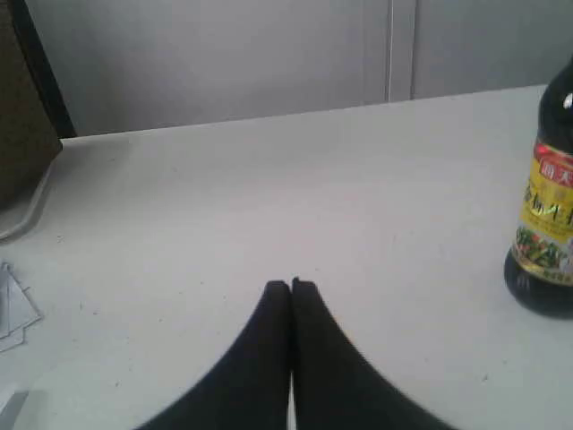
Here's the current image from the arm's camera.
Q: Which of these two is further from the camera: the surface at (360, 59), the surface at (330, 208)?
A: The surface at (360, 59)
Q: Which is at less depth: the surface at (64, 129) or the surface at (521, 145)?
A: The surface at (521, 145)
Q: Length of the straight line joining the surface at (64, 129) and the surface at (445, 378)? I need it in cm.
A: Approx. 106.3cm
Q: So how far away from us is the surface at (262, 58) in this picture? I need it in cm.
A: Approx. 104.4cm
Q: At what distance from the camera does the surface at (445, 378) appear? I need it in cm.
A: Approx. 28.7cm
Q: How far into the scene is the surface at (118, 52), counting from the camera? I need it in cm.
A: Approx. 102.1cm
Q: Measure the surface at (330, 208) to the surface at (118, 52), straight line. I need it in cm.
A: Approx. 77.6cm
